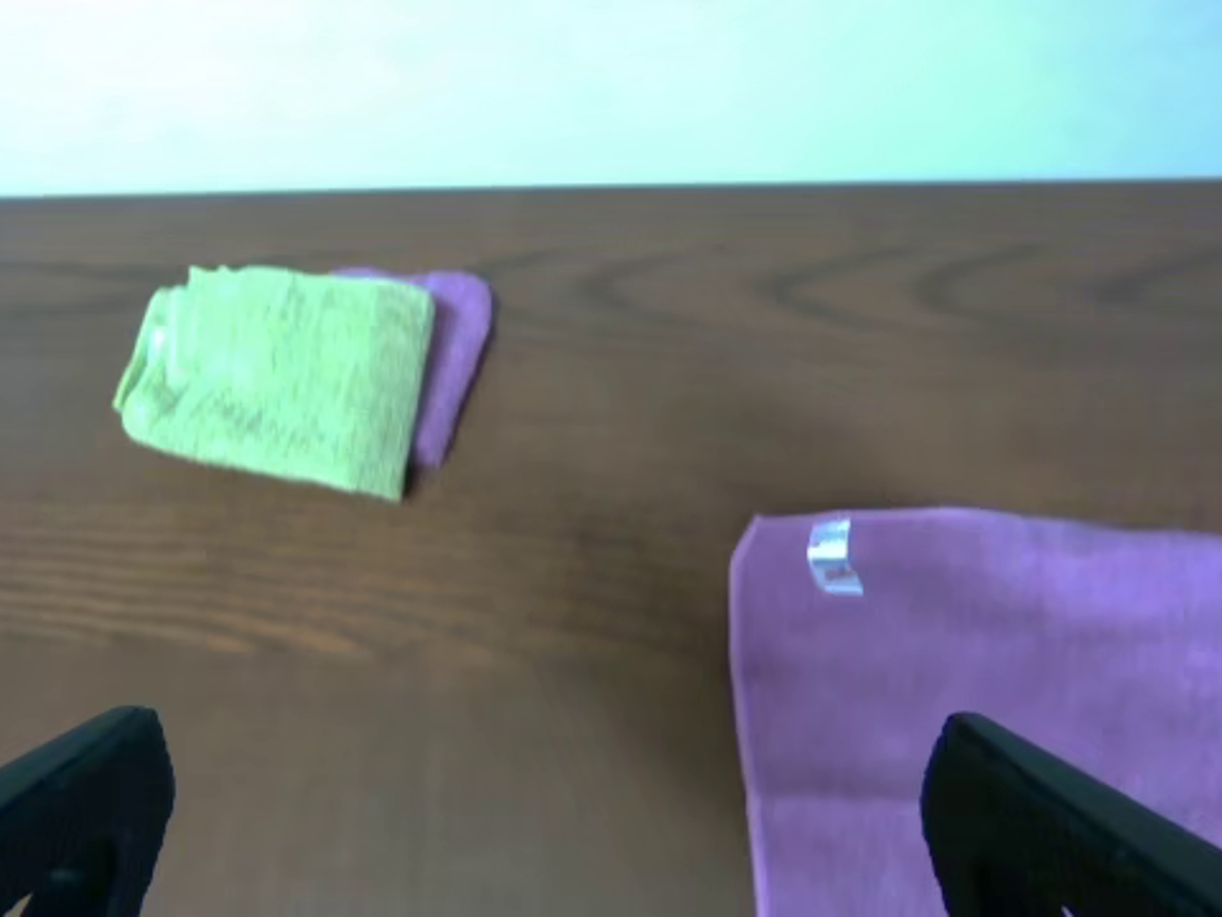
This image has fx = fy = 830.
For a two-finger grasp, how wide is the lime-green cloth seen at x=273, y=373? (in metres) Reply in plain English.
The estimated width of the lime-green cloth seen at x=273, y=373 is 0.107 metres.
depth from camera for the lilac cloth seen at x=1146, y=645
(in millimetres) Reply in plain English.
The z-distance from the camera to the lilac cloth seen at x=1146, y=645 is 363 millimetres.
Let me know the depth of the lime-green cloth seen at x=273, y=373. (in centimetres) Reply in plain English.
Measured from the camera, the lime-green cloth seen at x=273, y=373 is 42.4 centimetres away.
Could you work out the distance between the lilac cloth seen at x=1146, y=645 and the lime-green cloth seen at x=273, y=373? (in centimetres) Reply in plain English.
Measured point to point, the lilac cloth seen at x=1146, y=645 and the lime-green cloth seen at x=273, y=373 are 42.9 centimetres apart.
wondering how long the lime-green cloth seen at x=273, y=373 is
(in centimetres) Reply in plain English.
In real life, the lime-green cloth seen at x=273, y=373 is about 15.6 centimetres long.
